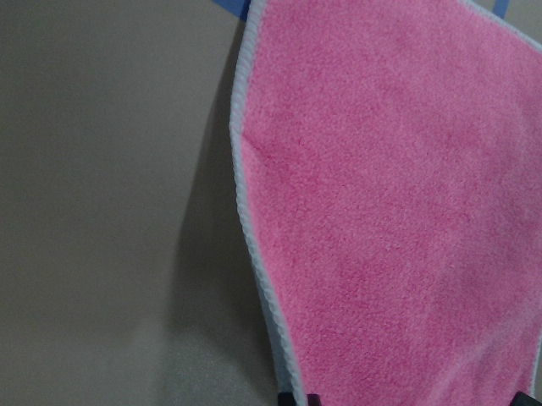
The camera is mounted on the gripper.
**What's the distance to the point at <507, 63> from the camera position?
a. 44.4 centimetres
b. 23.8 centimetres**
b. 23.8 centimetres

**depth from camera for the point at <245, 56>
a. 17.5 centimetres
b. 31.5 centimetres**
a. 17.5 centimetres

**Find the distance between the point at <35, 89> and the camera.
a. 14.8 centimetres
b. 7.2 centimetres
c. 1.7 centimetres
d. 3.5 centimetres**
a. 14.8 centimetres

**please estimate depth for the point at <538, 154>
a. 12.7 centimetres
b. 96.7 centimetres
c. 25.0 centimetres
d. 49.2 centimetres**
c. 25.0 centimetres

**quick q: the point at <417, 277> farther from cam than the point at <279, 44>?
a. No
b. Yes**
b. Yes

**Find the distance between the point at <172, 308> and the camera.
a. 16.9 centimetres
b. 9.7 centimetres**
a. 16.9 centimetres

